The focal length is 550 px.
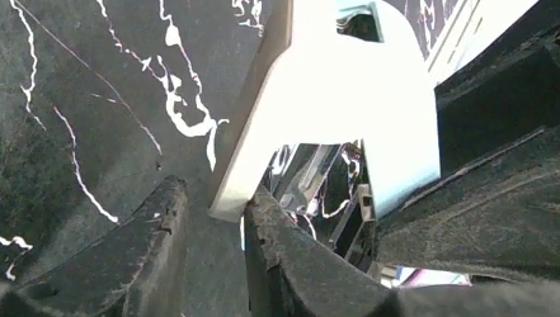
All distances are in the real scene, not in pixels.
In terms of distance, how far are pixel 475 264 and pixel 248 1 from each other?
131mm

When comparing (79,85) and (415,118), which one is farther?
(79,85)

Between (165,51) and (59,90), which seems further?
(165,51)

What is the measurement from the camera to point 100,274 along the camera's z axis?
82 millimetres

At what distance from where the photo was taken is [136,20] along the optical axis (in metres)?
0.16

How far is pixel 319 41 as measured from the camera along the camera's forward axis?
108 mm

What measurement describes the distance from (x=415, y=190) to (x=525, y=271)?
0.102 ft

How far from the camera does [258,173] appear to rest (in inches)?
5.07

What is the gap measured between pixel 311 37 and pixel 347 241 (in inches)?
9.93

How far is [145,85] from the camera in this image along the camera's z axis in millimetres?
170

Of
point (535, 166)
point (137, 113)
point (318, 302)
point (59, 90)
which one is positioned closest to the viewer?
point (318, 302)

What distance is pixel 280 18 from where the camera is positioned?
0.12 m

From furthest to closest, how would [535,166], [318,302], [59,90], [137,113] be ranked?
[137,113] > [59,90] > [535,166] > [318,302]

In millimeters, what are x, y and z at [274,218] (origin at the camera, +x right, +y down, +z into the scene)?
(-1, 12, 113)

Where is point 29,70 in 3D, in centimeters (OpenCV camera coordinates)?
(-6.3, -2.2, 13.1)

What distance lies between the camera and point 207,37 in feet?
0.64

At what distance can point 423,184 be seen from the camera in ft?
0.42

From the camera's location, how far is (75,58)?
0.14 m

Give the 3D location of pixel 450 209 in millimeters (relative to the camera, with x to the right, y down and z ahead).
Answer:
(36, 11, 123)

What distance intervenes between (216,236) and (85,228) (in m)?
0.07

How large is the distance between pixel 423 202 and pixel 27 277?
0.337 feet

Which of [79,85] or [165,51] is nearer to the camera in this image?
[79,85]

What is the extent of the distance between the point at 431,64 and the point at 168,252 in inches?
15.70
